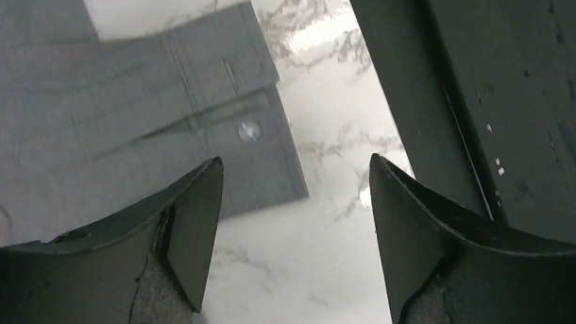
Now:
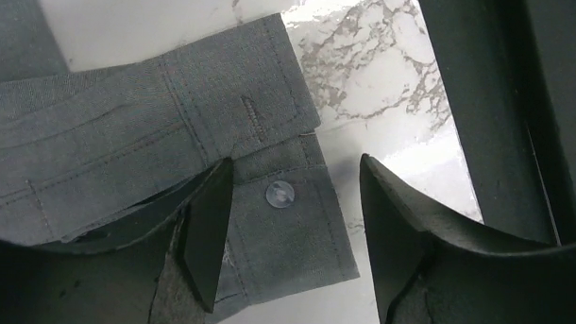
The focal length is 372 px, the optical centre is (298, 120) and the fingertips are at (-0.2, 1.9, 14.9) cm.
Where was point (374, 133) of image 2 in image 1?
[314, 77]
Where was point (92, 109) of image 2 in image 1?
[118, 66]
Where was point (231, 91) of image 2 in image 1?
[215, 55]
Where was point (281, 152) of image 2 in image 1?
[249, 98]
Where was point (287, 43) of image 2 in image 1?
[255, 20]
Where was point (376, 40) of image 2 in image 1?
[312, 8]
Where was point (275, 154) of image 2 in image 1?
[245, 99]
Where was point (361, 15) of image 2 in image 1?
out of view
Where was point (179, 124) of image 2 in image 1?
[178, 78]
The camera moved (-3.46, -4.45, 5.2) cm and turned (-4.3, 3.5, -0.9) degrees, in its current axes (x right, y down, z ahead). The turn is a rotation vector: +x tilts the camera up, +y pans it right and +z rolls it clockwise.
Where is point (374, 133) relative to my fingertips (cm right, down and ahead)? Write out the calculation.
In image 1: (314, 77)
Lens distortion: small
Corrected for the turn = (314, 77) rotated by (4.3, -3.5, 0.9) degrees = (292, 49)
Disparity in y = 49 - 133 = -84 px
Pixels from centre = 49 - 120 = -71 px
Depth = (focal length * move down - pixels from centre * move ahead) / disparity = (372 * (-4.45) - (-71) * 5.2) / (-84) = (-1655.4 - (-369.2)) / (-84) = -1286.2 / (-84) = 15.3 cm
Right of the camera = (x - centre x) * depth / focal length = (374 - 298) * 15.3 / 372 = 3.1 cm
Down from the camera = (y - centre y) * depth / focal length = (133 - 120) * 15.3 / 372 = 0.5 cm
From the fingertips = (right, down, depth) - fingertips = (3.1, 0.5, 15.3) - (-0.2, 1.9, 14.9) = (3.3, -1.4, 0.4) cm
Would the fingertips close on that exact spot? maybe
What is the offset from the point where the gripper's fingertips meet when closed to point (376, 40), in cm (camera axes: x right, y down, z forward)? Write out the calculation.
In image 1: (312, 8)
Lens distortion: small
Corrected for the turn = (312, 8) rotated by (4.3, -3.5, 0.9) degrees = (291, -23)
Disparity in x = 291 - 376 = -85 px
Pixels from centre = 291 - 298 = -7 px
Depth = (focal length * move right - pixels from centre * move ahead) / disparity = (372 * (-3.46) - (-7) * 5.2) / (-85) = (-1287.12 - (-36.4)) / (-85) = -1250.72 / (-85) = 14.7 cm
Right of the camera = (x - centre x) * depth / focal length = (376 - 298) * 14.7 / 372 = 3.1 cm
Down from the camera = (y - centre y) * depth / focal length = (40 - 120) * 14.7 / 372 = -3.2 cm
From the fingertips = (right, down, depth) - fingertips = (3.1, -3.2, 14.7) - (-0.2, 1.9, 14.9) = (3.3, -5.1, -0.2) cm
Would the fingertips close on that exact spot? no
